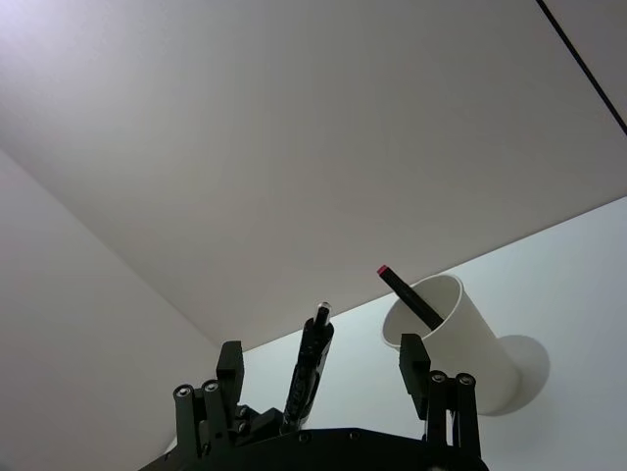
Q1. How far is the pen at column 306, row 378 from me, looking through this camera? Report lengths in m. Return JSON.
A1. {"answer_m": 0.144}

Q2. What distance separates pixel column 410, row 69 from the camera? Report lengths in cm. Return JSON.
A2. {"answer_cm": 44.3}

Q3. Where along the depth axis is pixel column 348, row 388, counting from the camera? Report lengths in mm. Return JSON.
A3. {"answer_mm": 549}

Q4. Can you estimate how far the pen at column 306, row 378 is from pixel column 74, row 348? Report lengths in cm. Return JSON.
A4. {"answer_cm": 82.4}

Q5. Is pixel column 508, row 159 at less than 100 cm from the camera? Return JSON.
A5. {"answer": true}

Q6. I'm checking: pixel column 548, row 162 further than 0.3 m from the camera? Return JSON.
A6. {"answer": true}

